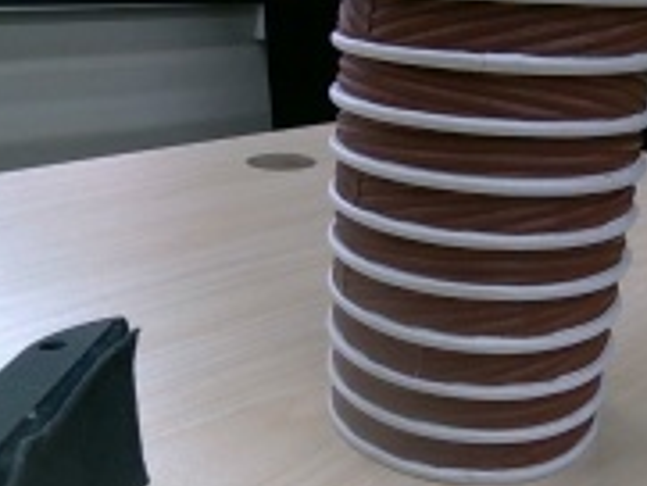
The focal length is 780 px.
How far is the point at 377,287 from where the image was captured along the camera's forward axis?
0.209 meters

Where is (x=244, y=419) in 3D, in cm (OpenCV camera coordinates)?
(-2.5, 5.6, 24.3)

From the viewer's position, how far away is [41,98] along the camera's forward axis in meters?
1.619

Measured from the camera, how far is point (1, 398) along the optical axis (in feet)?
0.265

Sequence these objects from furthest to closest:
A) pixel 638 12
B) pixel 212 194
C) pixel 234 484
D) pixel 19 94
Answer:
pixel 19 94 → pixel 212 194 → pixel 234 484 → pixel 638 12

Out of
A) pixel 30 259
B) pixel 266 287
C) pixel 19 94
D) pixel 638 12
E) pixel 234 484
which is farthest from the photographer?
pixel 19 94

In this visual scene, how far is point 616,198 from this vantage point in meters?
0.198

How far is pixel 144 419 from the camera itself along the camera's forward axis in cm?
24.3

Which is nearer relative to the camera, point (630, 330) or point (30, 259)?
point (630, 330)

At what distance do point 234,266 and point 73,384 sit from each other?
28.0 cm

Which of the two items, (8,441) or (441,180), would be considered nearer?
(8,441)

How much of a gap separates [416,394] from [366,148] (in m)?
0.067

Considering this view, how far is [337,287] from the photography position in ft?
0.749

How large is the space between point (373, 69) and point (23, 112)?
155.1 centimetres

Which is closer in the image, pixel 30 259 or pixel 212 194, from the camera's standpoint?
pixel 30 259

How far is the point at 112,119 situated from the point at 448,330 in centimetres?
162.3

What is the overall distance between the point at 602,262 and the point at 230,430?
0.395 feet

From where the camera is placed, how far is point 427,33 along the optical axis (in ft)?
0.589

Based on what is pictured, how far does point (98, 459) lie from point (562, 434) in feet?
0.518

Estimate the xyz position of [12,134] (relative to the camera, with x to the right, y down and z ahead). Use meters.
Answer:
(-0.619, -0.214, 1.600)

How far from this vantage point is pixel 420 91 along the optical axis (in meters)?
0.184

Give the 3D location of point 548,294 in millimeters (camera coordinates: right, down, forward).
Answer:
(57, 13, 193)

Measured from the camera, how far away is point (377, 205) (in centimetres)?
20.1
